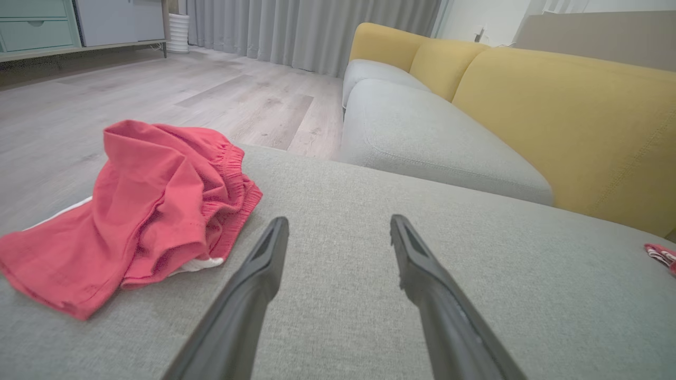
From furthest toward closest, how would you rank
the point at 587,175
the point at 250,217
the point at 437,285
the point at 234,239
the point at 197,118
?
the point at 197,118
the point at 587,175
the point at 250,217
the point at 234,239
the point at 437,285

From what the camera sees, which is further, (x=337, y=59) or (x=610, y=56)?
(x=337, y=59)

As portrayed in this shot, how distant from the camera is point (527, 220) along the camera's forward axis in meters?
0.386

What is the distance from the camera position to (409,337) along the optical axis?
196 mm

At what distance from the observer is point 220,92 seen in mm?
1869

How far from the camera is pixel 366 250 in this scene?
262 mm

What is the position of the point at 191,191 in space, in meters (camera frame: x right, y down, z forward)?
(-0.113, -0.007, 0.199)

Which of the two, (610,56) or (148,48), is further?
(148,48)

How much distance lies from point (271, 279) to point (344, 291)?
14.9 centimetres

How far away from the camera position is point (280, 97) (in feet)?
6.876

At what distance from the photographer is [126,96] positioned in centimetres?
146.0

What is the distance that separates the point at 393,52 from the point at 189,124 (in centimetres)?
212.7

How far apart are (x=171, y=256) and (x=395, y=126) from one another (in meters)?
0.684

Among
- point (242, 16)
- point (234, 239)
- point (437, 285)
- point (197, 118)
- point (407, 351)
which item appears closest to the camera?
point (437, 285)

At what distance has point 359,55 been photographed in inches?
104.31

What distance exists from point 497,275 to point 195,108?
1719 millimetres

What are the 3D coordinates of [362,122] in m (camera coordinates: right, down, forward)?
(0.076, -0.253, 0.830)

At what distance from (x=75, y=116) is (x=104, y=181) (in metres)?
1.404

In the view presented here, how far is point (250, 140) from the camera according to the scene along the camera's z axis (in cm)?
131.0

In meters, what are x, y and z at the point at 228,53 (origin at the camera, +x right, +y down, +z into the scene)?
(-1.452, -1.976, 3.377)

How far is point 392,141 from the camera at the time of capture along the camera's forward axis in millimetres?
671

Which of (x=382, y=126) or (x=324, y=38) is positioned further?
(x=324, y=38)

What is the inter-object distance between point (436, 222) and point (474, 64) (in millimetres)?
1450
